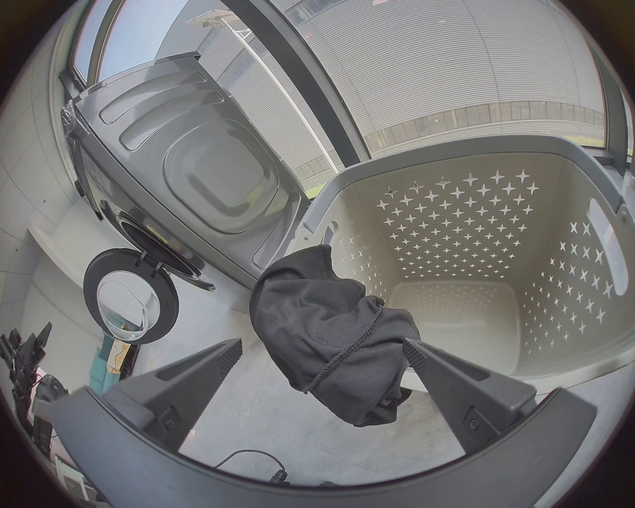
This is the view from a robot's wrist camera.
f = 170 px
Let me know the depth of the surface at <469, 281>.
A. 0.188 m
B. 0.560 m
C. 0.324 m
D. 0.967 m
C
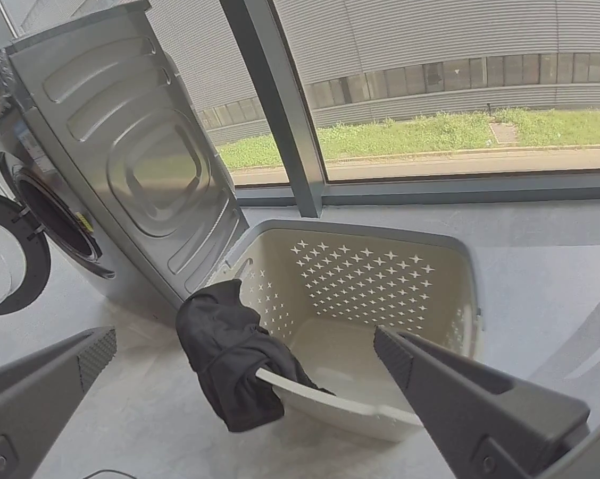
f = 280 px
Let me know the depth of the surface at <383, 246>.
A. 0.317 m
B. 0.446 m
B
